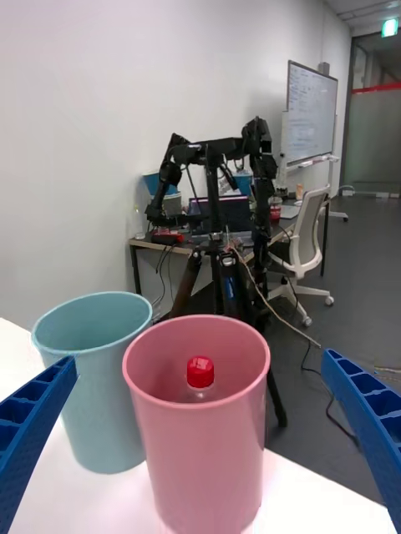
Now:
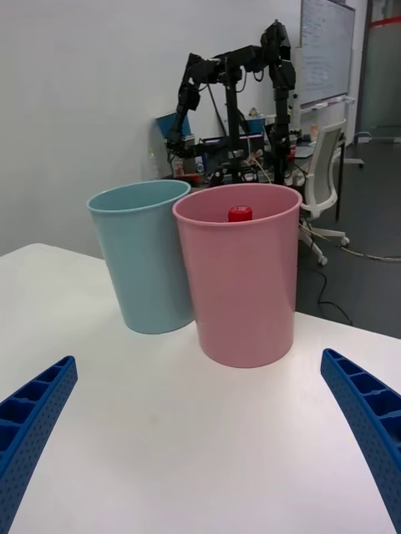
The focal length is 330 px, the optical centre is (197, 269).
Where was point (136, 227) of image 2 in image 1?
[83, 369]
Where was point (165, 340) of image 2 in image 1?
[116, 484]
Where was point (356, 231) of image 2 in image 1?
[340, 289]
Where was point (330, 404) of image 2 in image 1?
out of view
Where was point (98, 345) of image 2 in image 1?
[36, 487]
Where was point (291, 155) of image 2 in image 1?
[276, 216]
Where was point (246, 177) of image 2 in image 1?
[225, 262]
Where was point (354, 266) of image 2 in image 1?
[338, 328]
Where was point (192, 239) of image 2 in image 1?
[140, 408]
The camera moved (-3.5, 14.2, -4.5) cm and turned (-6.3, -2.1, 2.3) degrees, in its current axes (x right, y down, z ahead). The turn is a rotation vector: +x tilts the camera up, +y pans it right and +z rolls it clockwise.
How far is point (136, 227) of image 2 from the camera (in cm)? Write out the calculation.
Match in image 1: (83, 369)
Lens distortion: small
Without the rotation = (83, 369) rotated by (6.3, 2.1, -2.3) degrees = (102, 334)
Disparity in y = 334 − 227 = 107 px
Pixels from centre = 334 − 269 = 65 px
Depth = (focal length × move down − pixels from centre × move ahead) / disparity = (330 × 14.2 − 65 × (-4.5)) / 107 = (4686 − (-292.5)) / 107 = 4978.5 / 107 = 46.5 cm
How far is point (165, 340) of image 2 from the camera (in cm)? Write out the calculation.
Match in image 1: (116, 484)
Lens distortion: too large to triangulate
Estimated depth ≈ 53.6 cm
